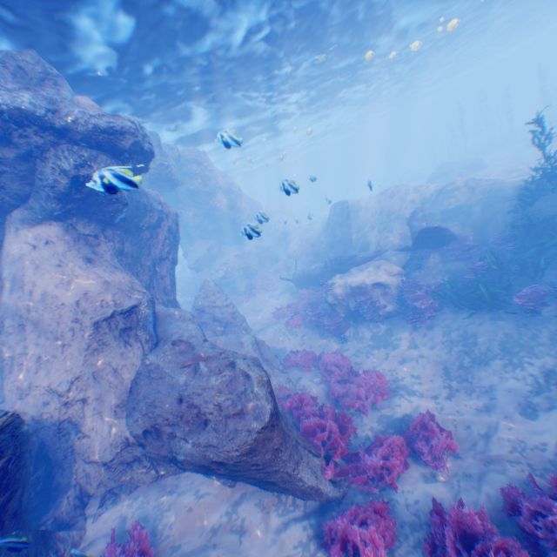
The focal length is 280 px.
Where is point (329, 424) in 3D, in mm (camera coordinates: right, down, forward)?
(1306, 3740, 7145)

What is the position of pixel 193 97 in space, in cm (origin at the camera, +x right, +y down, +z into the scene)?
(-462, -989, 1517)

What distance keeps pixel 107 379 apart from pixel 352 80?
2927 cm

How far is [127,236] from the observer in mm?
10727

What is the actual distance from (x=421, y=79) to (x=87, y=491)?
52720 mm

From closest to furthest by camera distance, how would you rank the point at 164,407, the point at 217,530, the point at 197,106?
the point at 217,530 < the point at 164,407 < the point at 197,106

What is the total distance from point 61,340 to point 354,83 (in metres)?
30.4

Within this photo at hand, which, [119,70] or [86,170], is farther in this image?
[119,70]

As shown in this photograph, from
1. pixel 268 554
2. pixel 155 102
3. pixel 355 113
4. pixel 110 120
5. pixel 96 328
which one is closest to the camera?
pixel 268 554

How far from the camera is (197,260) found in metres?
24.6

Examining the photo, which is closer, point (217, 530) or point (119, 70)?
point (217, 530)

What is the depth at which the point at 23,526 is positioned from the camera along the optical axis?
197 inches

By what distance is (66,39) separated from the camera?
8359 mm

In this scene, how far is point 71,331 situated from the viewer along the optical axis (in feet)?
24.7

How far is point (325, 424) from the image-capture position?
7328 millimetres

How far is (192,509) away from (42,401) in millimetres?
4628

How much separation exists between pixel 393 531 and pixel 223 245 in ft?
79.9

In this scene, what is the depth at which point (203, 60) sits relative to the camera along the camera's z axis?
12375 mm

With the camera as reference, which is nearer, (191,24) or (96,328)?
(96,328)

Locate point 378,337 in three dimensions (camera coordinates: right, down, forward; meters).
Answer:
(4.68, 2.76, 13.09)

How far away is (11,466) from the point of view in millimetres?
4508

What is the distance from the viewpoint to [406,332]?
12.4m

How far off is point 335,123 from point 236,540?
4769cm
